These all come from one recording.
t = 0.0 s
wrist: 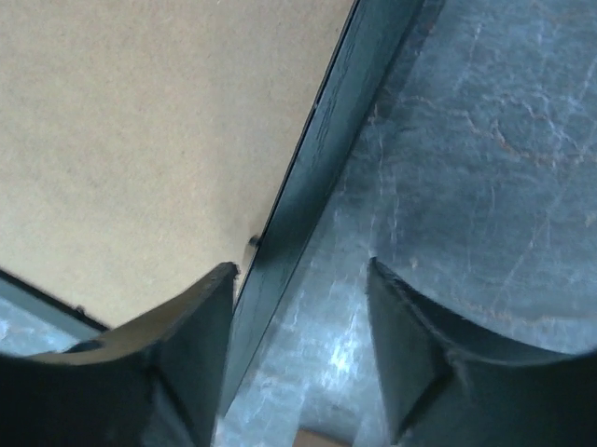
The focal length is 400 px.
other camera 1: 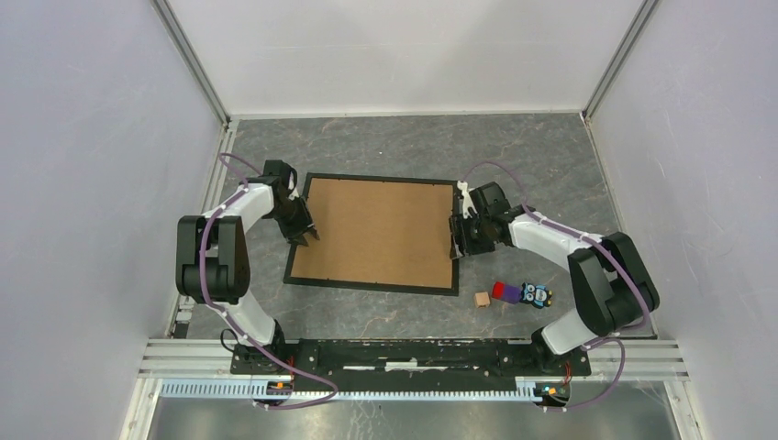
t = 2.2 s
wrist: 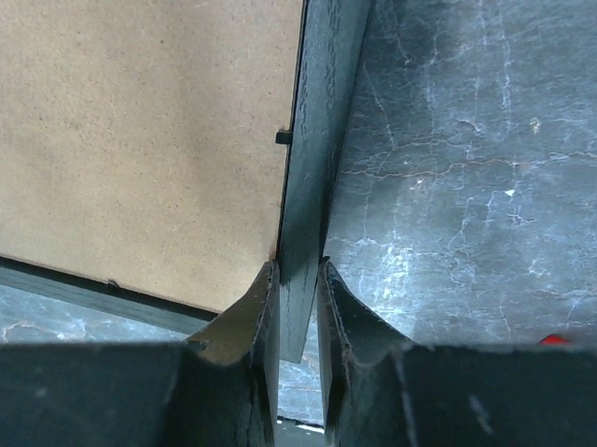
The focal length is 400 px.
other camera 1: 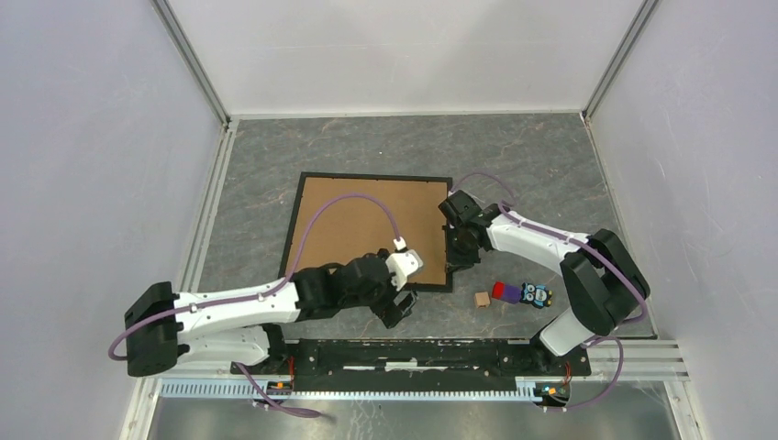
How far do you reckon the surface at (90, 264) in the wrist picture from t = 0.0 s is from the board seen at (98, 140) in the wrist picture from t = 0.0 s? 65 mm
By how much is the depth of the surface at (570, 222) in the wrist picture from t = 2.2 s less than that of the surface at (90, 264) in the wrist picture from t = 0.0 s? 50 mm
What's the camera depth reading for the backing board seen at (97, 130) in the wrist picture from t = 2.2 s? 140 mm
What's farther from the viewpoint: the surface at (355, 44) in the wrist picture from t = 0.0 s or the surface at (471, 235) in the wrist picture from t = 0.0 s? the surface at (471, 235) in the wrist picture from t = 0.0 s
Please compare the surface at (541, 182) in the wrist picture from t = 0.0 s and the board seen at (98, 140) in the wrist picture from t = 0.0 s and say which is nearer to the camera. the surface at (541, 182) in the wrist picture from t = 0.0 s
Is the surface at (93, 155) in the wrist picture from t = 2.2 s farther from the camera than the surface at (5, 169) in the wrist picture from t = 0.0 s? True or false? false
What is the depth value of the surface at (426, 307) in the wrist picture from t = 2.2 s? 177 mm
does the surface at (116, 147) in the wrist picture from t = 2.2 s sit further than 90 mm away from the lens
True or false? true
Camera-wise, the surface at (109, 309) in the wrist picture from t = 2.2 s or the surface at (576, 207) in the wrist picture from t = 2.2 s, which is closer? the surface at (576, 207) in the wrist picture from t = 2.2 s
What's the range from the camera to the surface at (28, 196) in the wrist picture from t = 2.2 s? 167 mm
